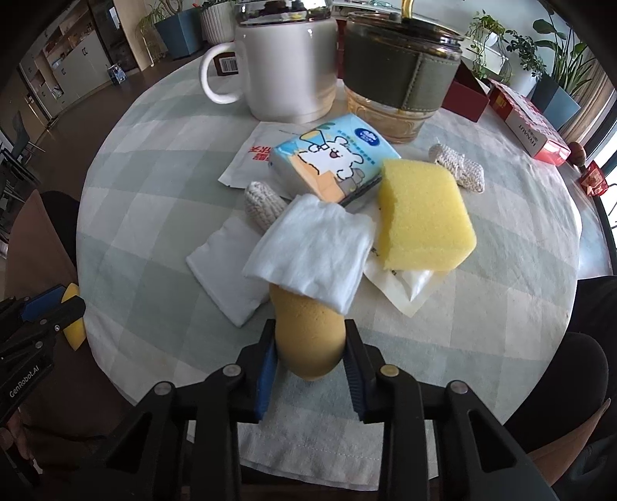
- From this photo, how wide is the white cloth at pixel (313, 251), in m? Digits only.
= 0.048
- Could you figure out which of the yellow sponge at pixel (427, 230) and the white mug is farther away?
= white mug
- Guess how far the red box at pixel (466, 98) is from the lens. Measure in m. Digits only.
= 0.176
